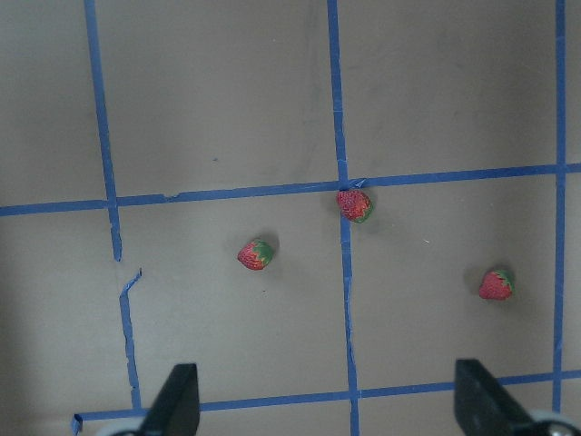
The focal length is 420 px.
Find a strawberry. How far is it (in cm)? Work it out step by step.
Pixel: (356, 206)
Opposite edges: (339, 206), (372, 206)
Apparent size = 372 - 339 = 33 px
Real size ≈ 3.3 cm
Distance = focal length · real size / apparent size = 420 · 3.3 / 33 = 42.0 cm
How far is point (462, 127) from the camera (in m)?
0.440
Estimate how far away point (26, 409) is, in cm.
46.7
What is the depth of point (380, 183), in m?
0.446
